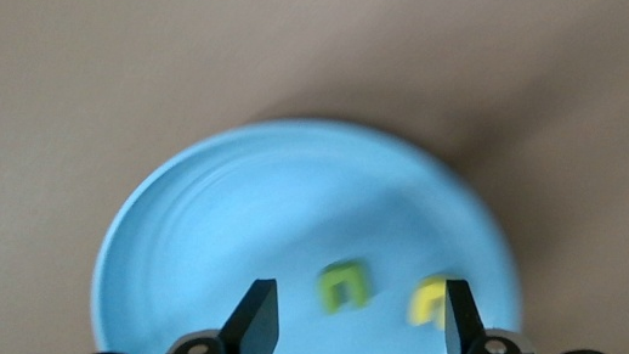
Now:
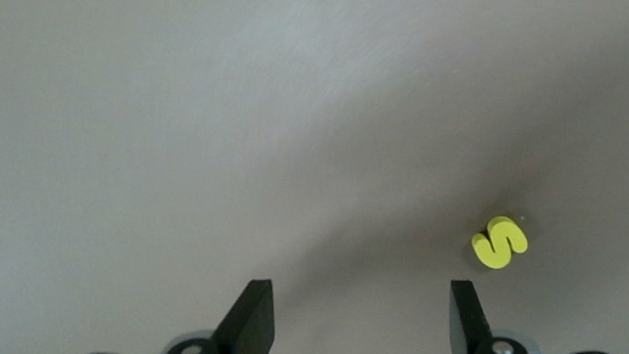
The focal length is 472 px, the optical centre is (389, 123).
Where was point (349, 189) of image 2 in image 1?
out of view
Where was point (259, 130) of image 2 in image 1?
out of view
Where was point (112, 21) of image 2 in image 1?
out of view
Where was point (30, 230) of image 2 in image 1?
out of view
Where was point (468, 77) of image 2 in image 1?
out of view
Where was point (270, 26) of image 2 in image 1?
out of view
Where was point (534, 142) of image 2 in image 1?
out of view
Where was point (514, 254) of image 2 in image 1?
out of view
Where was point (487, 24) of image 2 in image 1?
out of view
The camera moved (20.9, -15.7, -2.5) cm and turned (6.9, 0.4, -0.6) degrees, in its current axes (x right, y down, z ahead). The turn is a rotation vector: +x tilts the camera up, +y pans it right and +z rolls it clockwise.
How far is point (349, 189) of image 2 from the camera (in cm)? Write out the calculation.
In image 1: out of view, so can't triangulate
Estimated depth ~ 23.0 cm
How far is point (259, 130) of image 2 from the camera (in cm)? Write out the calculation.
In image 1: out of view, so can't triangulate
Estimated depth ~ 22.7 cm
